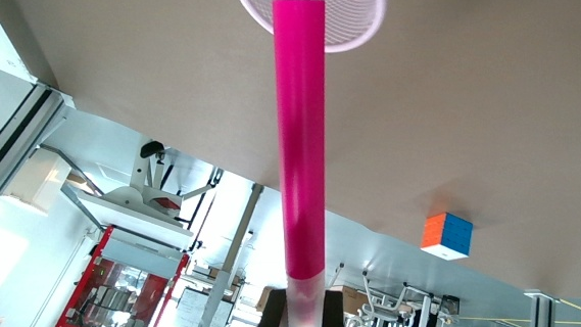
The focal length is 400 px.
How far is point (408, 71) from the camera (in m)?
0.388
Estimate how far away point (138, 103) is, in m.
0.621
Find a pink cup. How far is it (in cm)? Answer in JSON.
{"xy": [353, 11], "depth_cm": 24.8}
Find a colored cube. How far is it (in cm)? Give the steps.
Pixel: (448, 234)
Opposite edges: (422, 231), (470, 241)
Apparent size = √((470 − 422)² + (241 − 231)²) = 49 px
Real size ≈ 8.2 cm
Depth = focal length × real size ÷ apparent size = 400 × 8.2 ÷ 49 = 66.9 cm
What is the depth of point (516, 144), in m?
0.446
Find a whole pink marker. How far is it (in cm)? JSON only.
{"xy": [301, 139], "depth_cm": 11.8}
